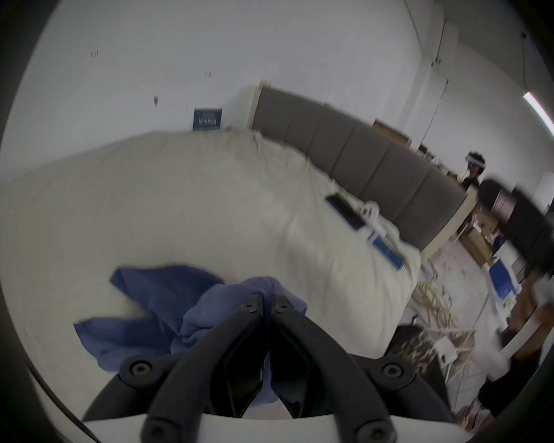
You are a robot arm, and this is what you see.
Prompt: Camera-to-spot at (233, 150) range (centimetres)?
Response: 71 centimeters, roughly.

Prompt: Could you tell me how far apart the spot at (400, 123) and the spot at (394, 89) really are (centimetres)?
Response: The distance is about 125 centimeters.

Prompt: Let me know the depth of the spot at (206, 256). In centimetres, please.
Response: It's roughly 34 centimeters from the lens.

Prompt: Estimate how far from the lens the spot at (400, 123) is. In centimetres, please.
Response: 303 centimeters or so.

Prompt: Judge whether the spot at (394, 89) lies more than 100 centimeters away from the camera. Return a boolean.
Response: true

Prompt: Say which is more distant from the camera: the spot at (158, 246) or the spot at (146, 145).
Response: The spot at (146, 145) is the farther one.

